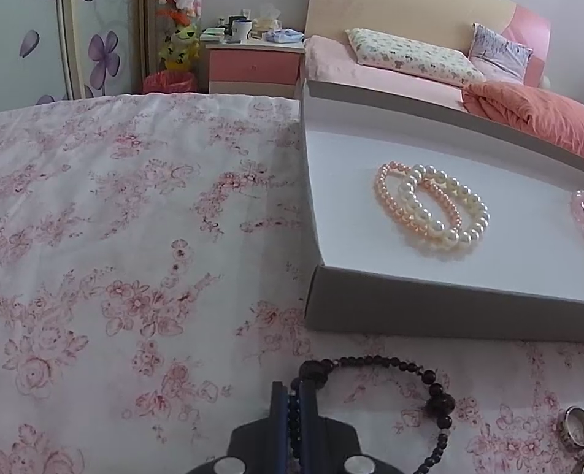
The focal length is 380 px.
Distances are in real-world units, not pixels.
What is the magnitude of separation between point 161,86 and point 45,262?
175.8 cm

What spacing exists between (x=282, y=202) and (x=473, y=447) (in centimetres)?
15.4

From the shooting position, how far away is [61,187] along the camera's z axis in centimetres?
20.5

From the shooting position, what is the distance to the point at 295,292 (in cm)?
16.1

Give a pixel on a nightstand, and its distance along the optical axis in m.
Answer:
[254, 64], 1.701 m

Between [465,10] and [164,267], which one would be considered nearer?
[164,267]

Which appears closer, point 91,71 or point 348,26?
point 91,71

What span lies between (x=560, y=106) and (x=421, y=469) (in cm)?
139.6

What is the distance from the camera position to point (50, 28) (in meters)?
0.946

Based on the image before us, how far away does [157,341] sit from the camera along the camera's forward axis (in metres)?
0.134

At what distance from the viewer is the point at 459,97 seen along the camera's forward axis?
1464mm

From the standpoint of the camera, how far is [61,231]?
17.5 centimetres

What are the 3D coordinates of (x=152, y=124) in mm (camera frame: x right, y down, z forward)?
(-108, -92, 275)

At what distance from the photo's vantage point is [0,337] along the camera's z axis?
0.123 metres

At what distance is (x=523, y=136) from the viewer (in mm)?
297

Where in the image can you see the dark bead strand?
(441, 404)

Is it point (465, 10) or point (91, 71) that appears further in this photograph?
point (465, 10)

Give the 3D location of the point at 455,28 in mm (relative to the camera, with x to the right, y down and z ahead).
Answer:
(910, -1237, 1780)

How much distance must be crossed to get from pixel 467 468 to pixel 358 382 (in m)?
0.054

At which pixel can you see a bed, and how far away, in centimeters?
(392, 80), 145.8 centimeters
